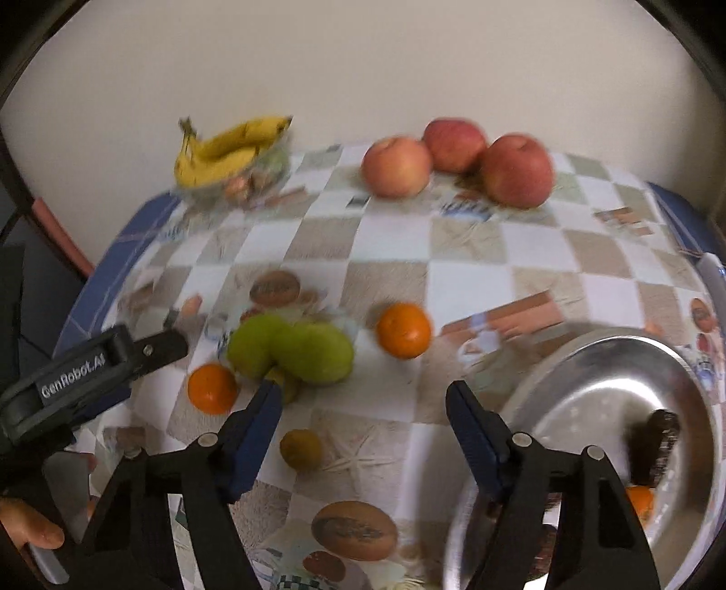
Operator: At what distance from the camera does the spot at column 372, row 519 appear? Roughly is fine.
Robot: 13 centimeters
Operator: At what distance from the camera does the spot at column 232, row 510 appear? Roughly is fine.
Robot: 14 centimeters
Operator: At what distance from the camera does the spot at column 197, row 225 appear? Roughly is fine.
Robot: 35 centimeters
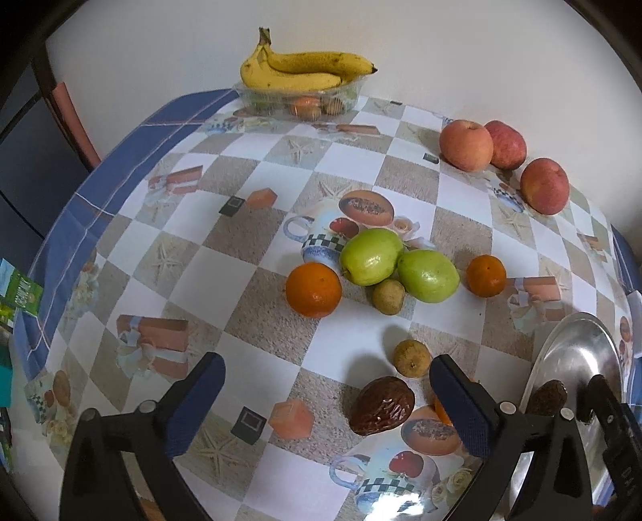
Operator: At what distance from the camera does the spot at column 187, row 120 appear? Roughly is fine.
Robot: 34 centimeters
Operator: At what distance from the camera does the spot at column 314, row 328 appear? Roughly is fine.
Robot: 18 centimeters
Operator: At what distance from the camera does the spot at column 358, row 72 appear? Roughly is fine.
Robot: 24 centimeters
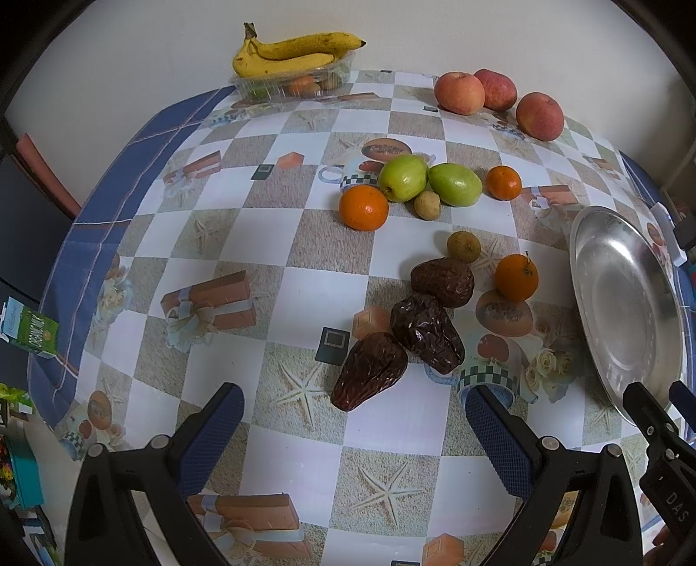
Operator: At what distance from the camera does the spot at column 494, row 189 appear? Roughly is fine.
Robot: 21 centimeters
Operator: At what distance from the camera does the spot at column 203, row 308 appear? Roughly is fine.
Robot: 20 centimeters
Operator: At what distance from the camera does the spot at column 427, row 383 appear? Roughly is fine.
Robot: 17 centimeters
